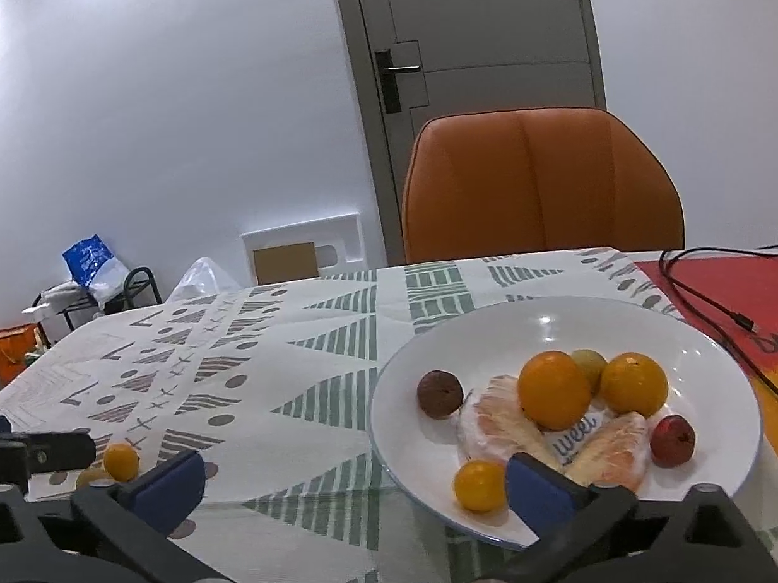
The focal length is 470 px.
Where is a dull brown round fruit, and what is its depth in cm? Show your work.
Pixel: (439, 392)
Endpoints: (422, 412), (457, 377)
Span in pixels = √((457 - 422)² + (412 - 377)²) = 49 px
True span ≈ 2.7 cm
Depth = focal length × true span / span in pixels = 470 × 2.7 / 49 = 25.9 cm
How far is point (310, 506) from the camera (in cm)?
23.3
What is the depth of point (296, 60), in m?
1.468
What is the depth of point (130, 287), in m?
1.838
